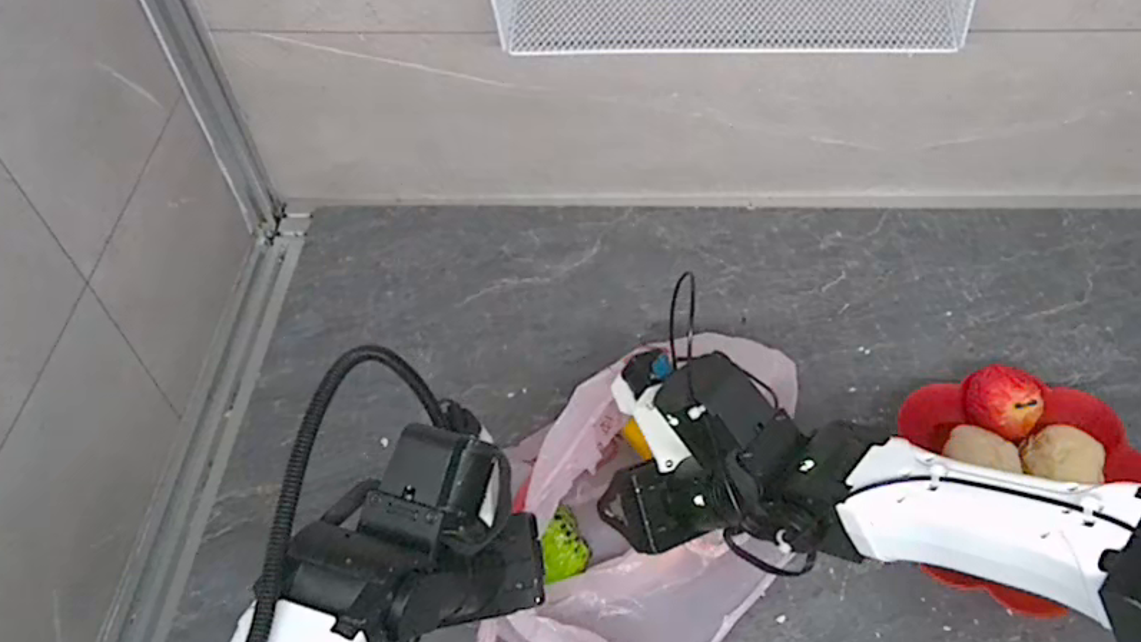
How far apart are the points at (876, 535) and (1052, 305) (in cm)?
59.6
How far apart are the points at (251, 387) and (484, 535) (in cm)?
47.3
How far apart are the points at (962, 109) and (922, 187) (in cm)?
12.3
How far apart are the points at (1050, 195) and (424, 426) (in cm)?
89.1
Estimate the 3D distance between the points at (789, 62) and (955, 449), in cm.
44.3
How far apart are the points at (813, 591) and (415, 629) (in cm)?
44.2
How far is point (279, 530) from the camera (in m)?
0.554
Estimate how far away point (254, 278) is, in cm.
123.3
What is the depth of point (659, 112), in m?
1.173
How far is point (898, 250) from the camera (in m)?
1.193
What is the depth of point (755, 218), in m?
1.229
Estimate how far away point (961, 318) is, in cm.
112.7
